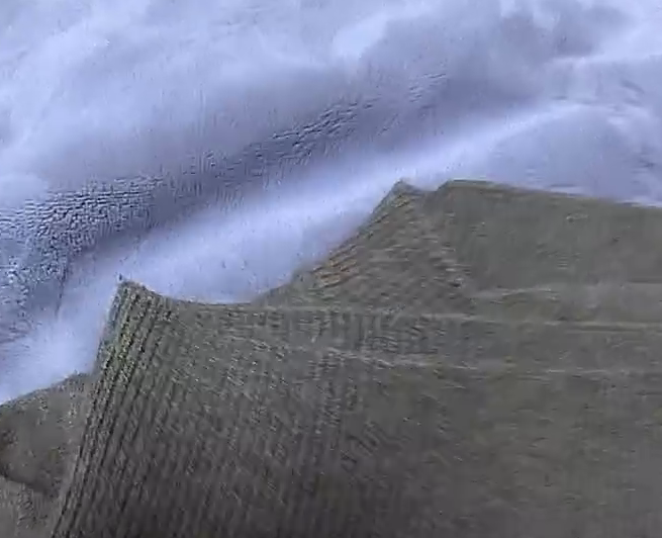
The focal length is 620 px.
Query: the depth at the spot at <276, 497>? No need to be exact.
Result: 115 millimeters
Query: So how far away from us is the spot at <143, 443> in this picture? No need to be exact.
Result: 120 millimeters
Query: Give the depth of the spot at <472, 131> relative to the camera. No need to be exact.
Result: 171 millimeters
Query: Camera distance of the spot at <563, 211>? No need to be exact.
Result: 154 millimeters
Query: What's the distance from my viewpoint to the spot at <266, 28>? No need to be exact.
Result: 179 millimeters
